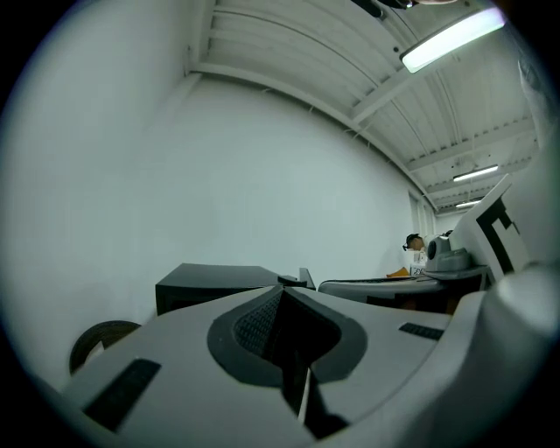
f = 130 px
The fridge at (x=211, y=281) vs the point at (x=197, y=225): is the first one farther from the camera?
Nope
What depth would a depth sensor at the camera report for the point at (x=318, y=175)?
Depth: 117.6 centimetres.
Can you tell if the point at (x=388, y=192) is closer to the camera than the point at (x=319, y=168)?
Nope
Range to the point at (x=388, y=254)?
Roughly 148.2 centimetres.
